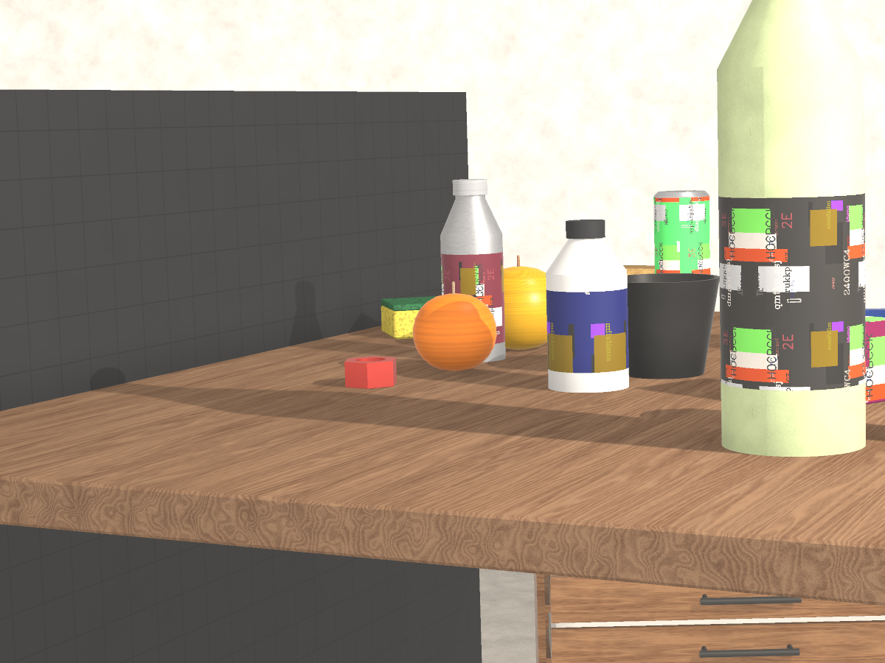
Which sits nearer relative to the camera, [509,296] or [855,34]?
[509,296]

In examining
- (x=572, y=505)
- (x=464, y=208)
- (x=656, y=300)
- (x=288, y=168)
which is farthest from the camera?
(x=288, y=168)

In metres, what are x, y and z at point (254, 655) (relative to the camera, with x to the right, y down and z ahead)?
(-0.174, 0.299, 1.709)

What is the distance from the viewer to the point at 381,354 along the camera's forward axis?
1.665 meters

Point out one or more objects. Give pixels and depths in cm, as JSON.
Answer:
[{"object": "nut", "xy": [370, 372], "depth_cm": 144.8}, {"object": "cup", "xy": [670, 323], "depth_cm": 144.2}]

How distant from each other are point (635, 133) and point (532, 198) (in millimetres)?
273

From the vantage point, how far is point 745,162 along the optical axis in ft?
3.613

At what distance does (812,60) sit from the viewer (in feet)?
3.551

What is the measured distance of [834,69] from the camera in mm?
1085

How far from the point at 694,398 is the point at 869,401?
12.7cm

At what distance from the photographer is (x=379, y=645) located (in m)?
1.922

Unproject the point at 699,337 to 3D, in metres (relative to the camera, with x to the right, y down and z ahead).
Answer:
(0.202, 0.004, 1.454)

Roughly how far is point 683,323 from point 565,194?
2.749 m

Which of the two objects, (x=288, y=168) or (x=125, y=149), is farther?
(x=288, y=168)

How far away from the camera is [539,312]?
5.358ft

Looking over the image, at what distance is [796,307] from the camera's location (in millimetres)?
1097

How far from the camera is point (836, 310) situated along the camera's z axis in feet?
3.613

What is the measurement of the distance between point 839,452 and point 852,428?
0.017 metres
